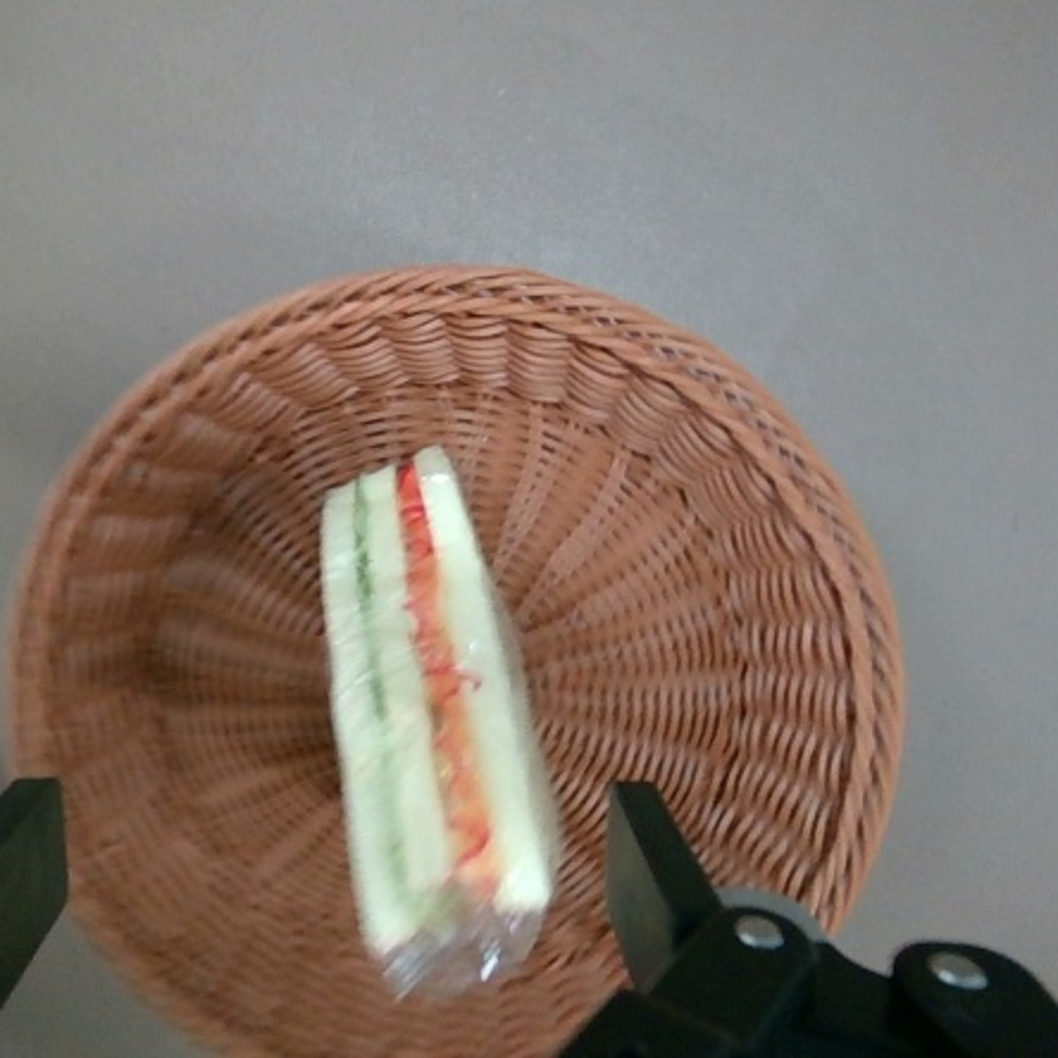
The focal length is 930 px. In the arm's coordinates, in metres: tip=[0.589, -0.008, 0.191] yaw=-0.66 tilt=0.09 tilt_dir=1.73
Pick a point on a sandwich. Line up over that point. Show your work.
Sandwich: pixel (430, 711)
Where the gripper would land: (391, 637)
Gap right in the image ~ 0.012 m
Gap up in the image ~ -0.017 m
Image right, in the arm's axes = (cos(yaw), sin(yaw)) = (cos(-0.66), sin(-0.66)) = (0.790, -0.613)
Image up, in the arm's axes = (-sin(yaw), cos(yaw)) = (0.613, 0.790)
Move = gap right * image right + gap up * image up = 0.012 * (0.790, -0.613) + (-0.017) * (0.613, 0.790) = (-0.001, -0.021) m
Target = tip + move = (0.589, -0.008) + (-0.001, -0.021) = (0.588, -0.029) m
Length of the move = sqrt((-0.001)**2 + (-0.021)**2) = 0.021 m
Lined up to begin with (within 0.02 m)? 0.021 >= 0.02, so no
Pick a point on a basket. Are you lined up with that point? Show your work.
Basket: pixel (718, 532)
Where the gripper would land: (391, 637)
Gap right in the image ~ 0.110 m
Gap up in the image ~ 0.021 m
Image right, in the arm's axes = (cos(yaw), sin(yaw)) = (cos(-0.66), sin(-0.66)) = (0.790, -0.613)
Image up, in the arm's axes = (-sin(yaw), cos(yaw)) = (0.613, 0.790)
Move = gap right * image right + gap up * image up = 0.110 * (0.790, -0.613) + 0.021 * (0.613, 0.790) = (0.100, -0.051) m
Target = tip + move = (0.589, -0.008) + (0.100, -0.051) = (0.689, -0.059) m
Length of the move = sqrt(0.100**2 + (-0.051)**2) = 0.112 m
Lined up (within 0.02 m)? 0.112 >= 0.02, so no
